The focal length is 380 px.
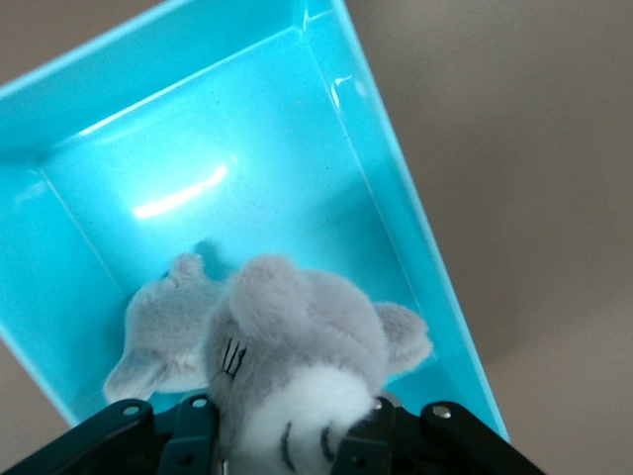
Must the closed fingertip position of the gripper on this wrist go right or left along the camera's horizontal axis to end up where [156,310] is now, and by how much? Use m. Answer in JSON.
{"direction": "left", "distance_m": 0.100}

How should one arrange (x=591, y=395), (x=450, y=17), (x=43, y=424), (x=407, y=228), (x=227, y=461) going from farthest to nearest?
1. (x=591, y=395)
2. (x=43, y=424)
3. (x=450, y=17)
4. (x=407, y=228)
5. (x=227, y=461)

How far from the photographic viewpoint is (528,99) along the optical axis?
11.43 inches

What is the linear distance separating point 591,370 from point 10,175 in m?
0.509

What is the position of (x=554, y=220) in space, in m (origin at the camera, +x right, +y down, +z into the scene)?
(0.196, -0.018, 0.318)

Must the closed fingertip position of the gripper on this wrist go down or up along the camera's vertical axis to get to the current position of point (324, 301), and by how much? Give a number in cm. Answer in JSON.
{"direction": "up", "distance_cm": 4.3}

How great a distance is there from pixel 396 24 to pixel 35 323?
30.9 centimetres

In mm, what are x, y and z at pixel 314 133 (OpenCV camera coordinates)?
(-4, -82, 290)

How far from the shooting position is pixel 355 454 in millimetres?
89

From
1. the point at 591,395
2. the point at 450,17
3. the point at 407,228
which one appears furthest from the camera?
the point at 591,395

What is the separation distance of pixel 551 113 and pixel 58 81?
12.98 inches

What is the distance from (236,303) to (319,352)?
3.0cm

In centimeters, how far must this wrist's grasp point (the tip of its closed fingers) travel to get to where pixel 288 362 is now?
6.5

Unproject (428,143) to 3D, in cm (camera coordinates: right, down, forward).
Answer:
(8.4, -7.5, 29.5)

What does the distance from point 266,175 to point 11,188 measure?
0.171 m

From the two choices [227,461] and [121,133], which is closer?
[227,461]

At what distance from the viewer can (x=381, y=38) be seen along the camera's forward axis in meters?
0.273

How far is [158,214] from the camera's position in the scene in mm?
300

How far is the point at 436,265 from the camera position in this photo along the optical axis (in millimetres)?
221

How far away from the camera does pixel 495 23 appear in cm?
27.5

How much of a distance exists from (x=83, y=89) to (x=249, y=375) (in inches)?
8.01

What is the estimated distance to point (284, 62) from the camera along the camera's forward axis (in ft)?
0.904

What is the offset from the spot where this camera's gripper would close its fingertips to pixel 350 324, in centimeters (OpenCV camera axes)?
(2.0, -3.6, -4.2)

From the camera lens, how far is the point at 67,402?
232mm

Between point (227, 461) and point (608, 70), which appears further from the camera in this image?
point (608, 70)

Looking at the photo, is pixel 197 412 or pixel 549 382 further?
pixel 549 382

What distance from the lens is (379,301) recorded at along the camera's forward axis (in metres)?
0.328
